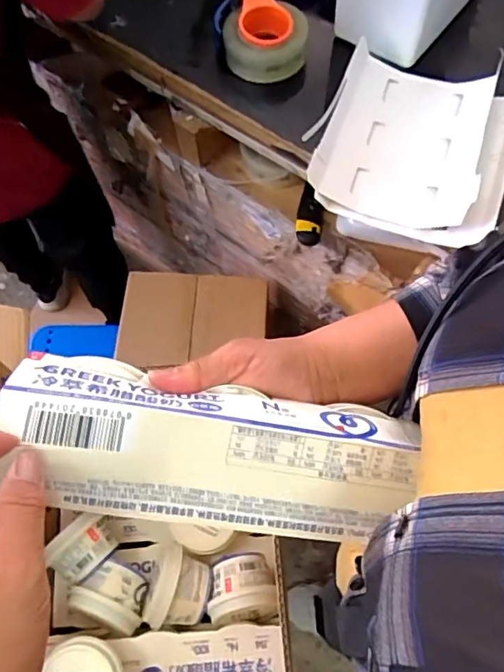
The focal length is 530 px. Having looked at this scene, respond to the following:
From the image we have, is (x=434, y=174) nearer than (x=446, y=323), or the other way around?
(x=446, y=323)

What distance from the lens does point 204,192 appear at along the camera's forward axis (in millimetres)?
956

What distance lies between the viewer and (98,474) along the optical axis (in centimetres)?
29.8

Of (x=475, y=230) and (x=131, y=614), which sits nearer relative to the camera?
(x=131, y=614)

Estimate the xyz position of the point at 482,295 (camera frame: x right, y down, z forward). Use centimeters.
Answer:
(11.9, -2.1, 27.0)

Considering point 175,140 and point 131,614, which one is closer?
point 131,614

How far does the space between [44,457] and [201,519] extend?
9.7cm

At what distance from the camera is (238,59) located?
0.793 metres

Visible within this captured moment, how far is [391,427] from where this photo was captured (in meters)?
0.360

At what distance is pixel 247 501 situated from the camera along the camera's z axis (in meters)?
0.318

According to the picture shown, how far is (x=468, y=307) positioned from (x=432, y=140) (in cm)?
55.3

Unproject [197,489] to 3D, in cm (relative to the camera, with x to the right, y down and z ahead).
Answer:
(-3.2, 9.1, 31.3)

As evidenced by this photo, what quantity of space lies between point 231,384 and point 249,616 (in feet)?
1.234

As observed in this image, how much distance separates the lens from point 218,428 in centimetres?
31.0

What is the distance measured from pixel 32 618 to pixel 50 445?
9.2cm

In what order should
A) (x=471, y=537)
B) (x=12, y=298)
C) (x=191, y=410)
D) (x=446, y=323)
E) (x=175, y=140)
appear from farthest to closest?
(x=12, y=298), (x=175, y=140), (x=191, y=410), (x=446, y=323), (x=471, y=537)

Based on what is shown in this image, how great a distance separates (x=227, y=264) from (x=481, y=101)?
57.6 cm

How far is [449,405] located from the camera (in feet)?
0.875

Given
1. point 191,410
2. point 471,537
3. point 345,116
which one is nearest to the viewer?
point 471,537

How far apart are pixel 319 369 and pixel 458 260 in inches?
5.03

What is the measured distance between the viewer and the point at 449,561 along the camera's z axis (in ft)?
0.711

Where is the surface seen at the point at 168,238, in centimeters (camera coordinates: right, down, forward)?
(-20.5, -23.9, 128.8)

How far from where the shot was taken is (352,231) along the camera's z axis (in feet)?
2.661
